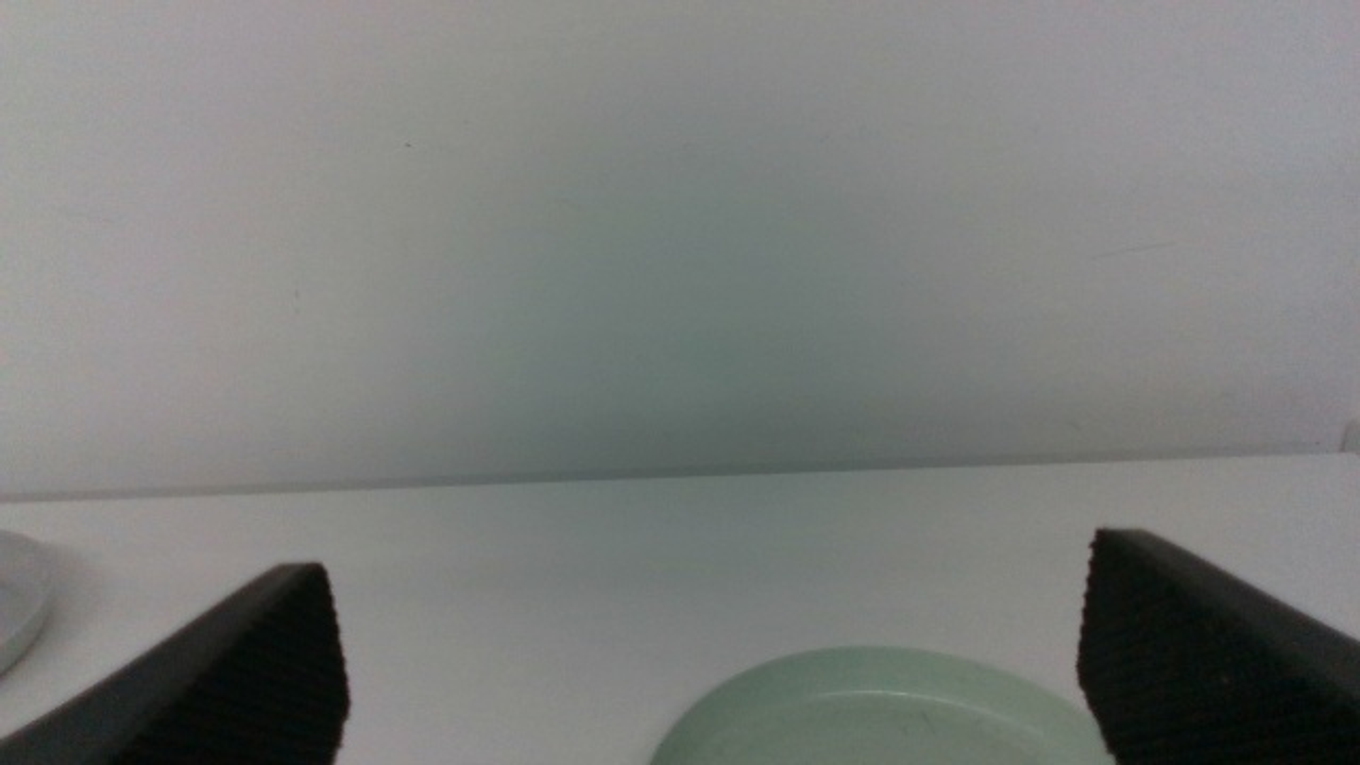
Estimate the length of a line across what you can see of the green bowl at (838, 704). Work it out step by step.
Physical size: about 15.6 cm
Opposite edges: (693, 706), (1072, 706)
Size in pixels = 1072 - 693 = 379 px
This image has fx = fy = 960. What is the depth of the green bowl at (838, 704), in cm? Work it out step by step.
Distance from the camera = focal length * physical size / size in pixels = 960 * 15.6 / 379 = 39.5 cm
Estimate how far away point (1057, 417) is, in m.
0.688
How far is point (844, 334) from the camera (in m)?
0.658
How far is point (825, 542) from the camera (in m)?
0.539
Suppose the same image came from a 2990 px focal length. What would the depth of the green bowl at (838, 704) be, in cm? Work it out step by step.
Distance from the camera = focal length * physical size / size in pixels = 2990 * 15.6 / 379 = 123.1 cm
